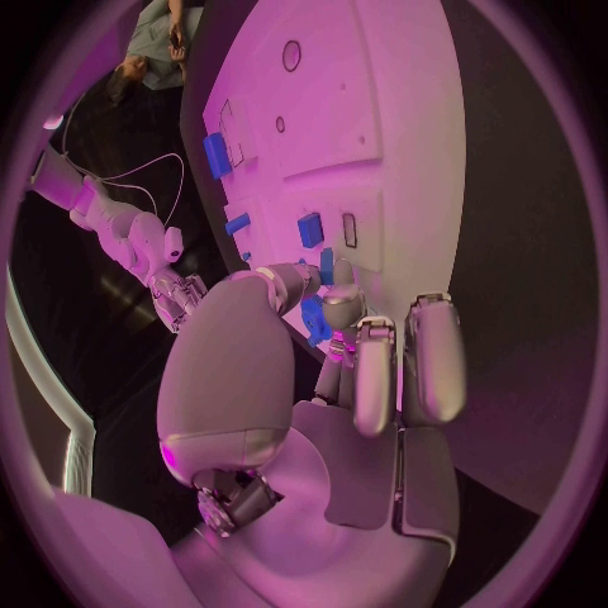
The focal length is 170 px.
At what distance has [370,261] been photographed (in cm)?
13.2

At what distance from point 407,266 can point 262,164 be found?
183 mm

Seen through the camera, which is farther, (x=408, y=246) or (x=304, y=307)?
(x=304, y=307)

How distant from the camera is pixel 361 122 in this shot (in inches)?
3.17

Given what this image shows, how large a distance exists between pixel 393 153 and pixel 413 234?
4.5 cm

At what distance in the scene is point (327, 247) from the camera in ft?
0.527

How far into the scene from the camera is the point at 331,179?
126 mm

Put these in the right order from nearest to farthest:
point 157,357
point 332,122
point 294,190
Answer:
point 332,122
point 294,190
point 157,357

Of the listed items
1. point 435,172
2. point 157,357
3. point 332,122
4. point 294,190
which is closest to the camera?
point 435,172

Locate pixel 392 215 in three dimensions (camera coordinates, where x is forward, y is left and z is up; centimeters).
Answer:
(10.5, -5.9, 5.0)

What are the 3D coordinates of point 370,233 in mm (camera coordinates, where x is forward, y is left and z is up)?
(120, -47, 43)

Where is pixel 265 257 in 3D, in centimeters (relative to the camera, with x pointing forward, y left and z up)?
(27.4, 6.9, 6.2)

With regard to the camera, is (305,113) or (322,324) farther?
(322,324)

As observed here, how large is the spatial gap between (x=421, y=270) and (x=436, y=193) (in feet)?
0.149

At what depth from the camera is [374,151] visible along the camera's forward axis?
0.086 meters

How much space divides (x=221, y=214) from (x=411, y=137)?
0.453m

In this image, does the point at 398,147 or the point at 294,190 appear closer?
the point at 398,147

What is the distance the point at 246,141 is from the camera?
159mm

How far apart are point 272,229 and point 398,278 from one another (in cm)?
17.6

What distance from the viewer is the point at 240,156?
6.55 inches

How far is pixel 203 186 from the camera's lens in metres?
0.418

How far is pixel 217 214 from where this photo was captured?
424mm

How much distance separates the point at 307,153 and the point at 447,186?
0.347 feet
